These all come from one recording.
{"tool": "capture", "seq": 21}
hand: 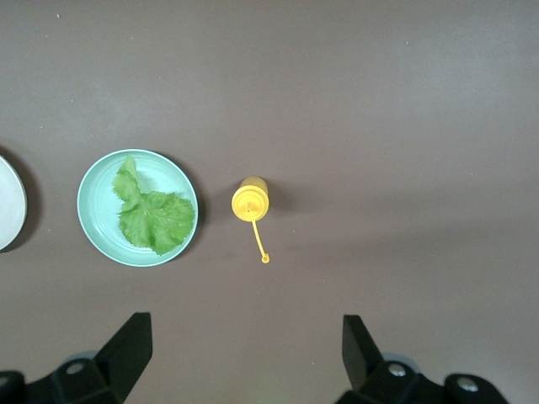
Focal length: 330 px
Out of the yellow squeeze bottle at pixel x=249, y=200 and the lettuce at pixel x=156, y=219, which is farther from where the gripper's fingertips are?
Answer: lettuce
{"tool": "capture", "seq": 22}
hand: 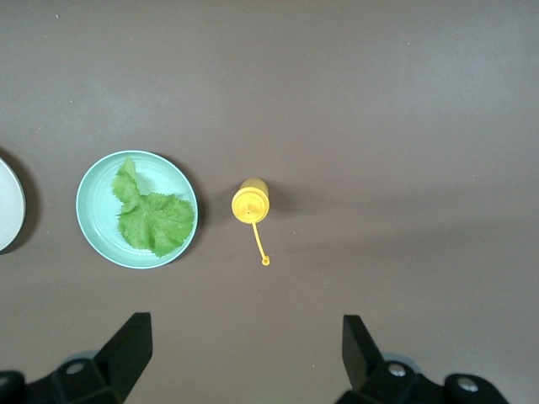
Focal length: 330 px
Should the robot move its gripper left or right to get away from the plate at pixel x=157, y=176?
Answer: right
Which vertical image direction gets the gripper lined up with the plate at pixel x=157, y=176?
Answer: up
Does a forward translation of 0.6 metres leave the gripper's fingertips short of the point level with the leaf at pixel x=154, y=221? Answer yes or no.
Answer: no
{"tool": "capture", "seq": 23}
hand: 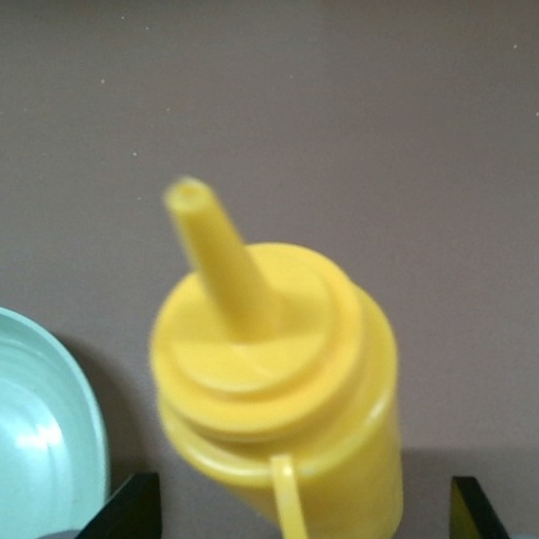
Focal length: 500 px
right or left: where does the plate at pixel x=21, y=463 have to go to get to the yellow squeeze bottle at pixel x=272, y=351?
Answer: right
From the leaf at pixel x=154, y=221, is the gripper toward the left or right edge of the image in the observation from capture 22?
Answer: right
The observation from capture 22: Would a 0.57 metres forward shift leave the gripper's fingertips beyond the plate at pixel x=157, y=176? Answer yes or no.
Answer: yes
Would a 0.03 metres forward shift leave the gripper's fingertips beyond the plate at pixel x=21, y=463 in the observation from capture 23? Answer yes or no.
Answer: no
